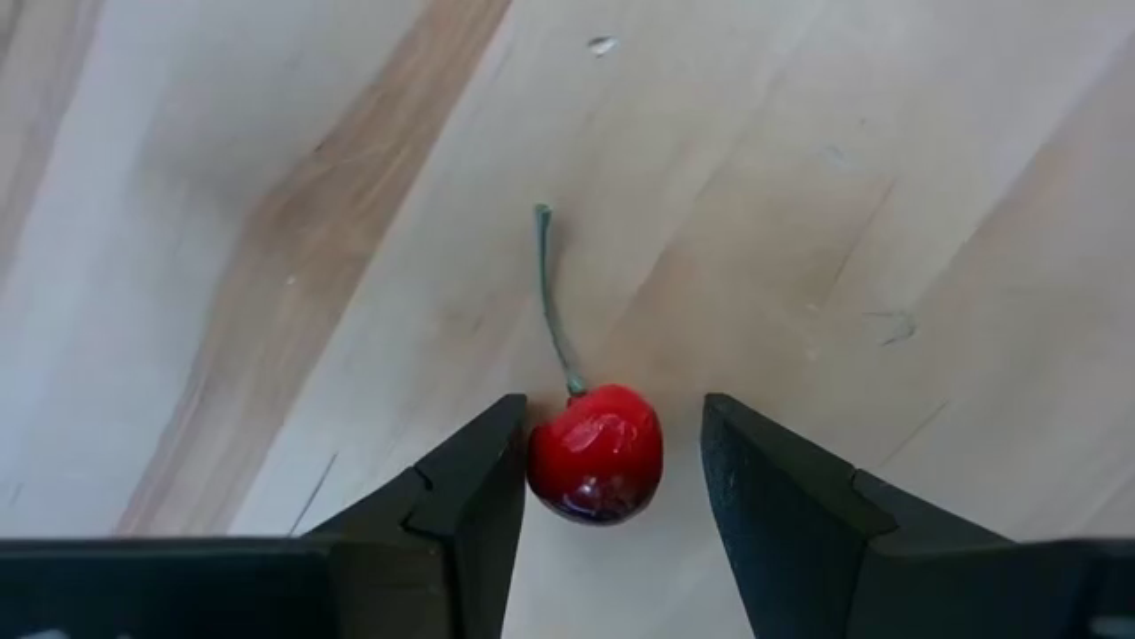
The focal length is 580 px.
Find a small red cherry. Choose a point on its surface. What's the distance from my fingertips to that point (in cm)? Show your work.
Where the fingertips would meet: pixel (625, 424), depth ≈ 11.0 cm
Small red cherry: pixel (596, 451), depth ≈ 9.9 cm
Ahead = object depth − fingertip depth = 9.9 − 11.0 = -1.1 cm
Right of the fingertips ≈ -0.6 cm
Down from the fingertips ≈ 0.3 cm
Distance = √(ahead² + right² + down²) = √((-1.1)² + (-0.6)² + 0.3²) = 1.3 cm
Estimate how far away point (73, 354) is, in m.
0.115
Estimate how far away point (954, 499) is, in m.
0.115
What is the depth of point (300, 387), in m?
0.115
